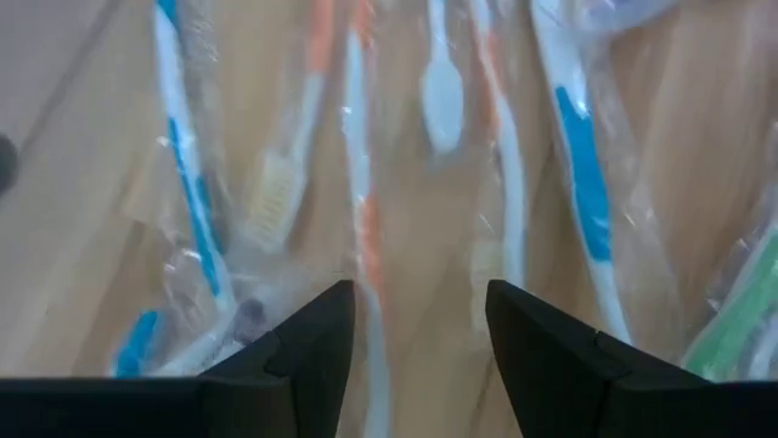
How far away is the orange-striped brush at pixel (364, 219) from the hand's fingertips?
1.5 inches from the fingertips.
